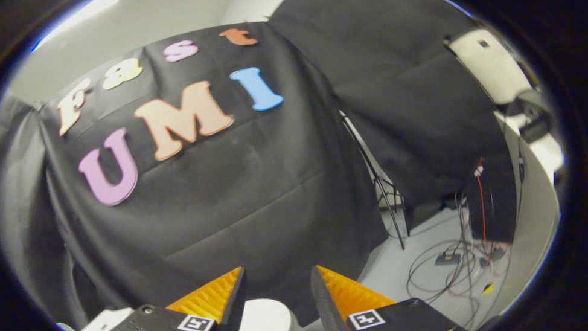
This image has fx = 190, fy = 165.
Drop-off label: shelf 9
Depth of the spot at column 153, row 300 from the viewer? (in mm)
427 millimetres.
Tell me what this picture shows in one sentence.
A wide-angle view past a gripper with orange fingers shows a black cloth backdrop with colourful letters spelling "Fast UMI", with cables on a pale floor to the right.
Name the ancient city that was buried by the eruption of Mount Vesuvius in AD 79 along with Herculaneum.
Pompeii was buried along with Herculaneum by that eruption.
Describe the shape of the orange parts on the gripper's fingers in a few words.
Roughly triangular wedges
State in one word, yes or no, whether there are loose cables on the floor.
Yes
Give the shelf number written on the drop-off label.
The drop-off label says shelf 9.
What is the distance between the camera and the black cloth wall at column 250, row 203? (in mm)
670 millimetres.
